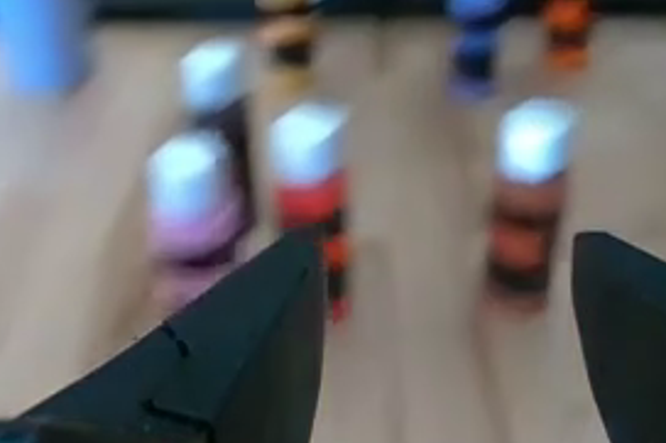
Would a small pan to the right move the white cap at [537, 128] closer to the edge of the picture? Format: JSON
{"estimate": "no"}
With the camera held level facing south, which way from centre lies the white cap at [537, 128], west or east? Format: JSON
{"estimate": "west"}
